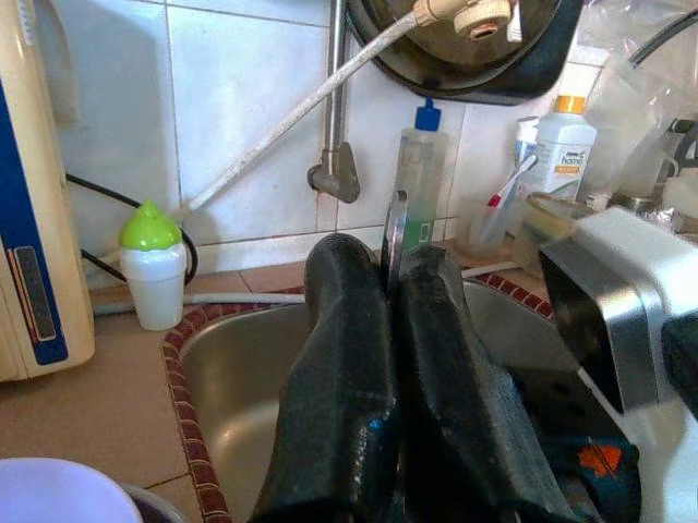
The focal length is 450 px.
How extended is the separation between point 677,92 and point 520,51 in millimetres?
328

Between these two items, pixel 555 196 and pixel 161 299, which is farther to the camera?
pixel 555 196

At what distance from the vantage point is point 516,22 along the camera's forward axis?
0.367 meters

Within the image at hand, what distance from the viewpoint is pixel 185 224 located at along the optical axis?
47.9 centimetres

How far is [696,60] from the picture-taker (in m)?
0.657

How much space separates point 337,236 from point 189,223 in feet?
1.366

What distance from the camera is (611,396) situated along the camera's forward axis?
0.117 metres

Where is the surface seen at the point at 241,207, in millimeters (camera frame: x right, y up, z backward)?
(-126, 62, -506)

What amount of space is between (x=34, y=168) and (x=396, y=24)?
0.296 metres

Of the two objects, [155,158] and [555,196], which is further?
[555,196]

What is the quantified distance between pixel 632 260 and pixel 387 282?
0.065 metres

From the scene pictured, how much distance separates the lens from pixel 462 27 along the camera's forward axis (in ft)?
1.154

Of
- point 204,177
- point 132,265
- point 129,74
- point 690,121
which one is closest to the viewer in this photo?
point 132,265

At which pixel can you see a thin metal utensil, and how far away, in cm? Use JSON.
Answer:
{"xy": [395, 231], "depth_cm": 9.3}

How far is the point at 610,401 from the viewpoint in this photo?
0.119 metres

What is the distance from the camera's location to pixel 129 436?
29.3 cm

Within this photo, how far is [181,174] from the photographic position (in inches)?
18.06

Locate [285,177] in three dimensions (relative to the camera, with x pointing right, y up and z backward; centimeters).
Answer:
(-7.8, 10.0, -52.1)
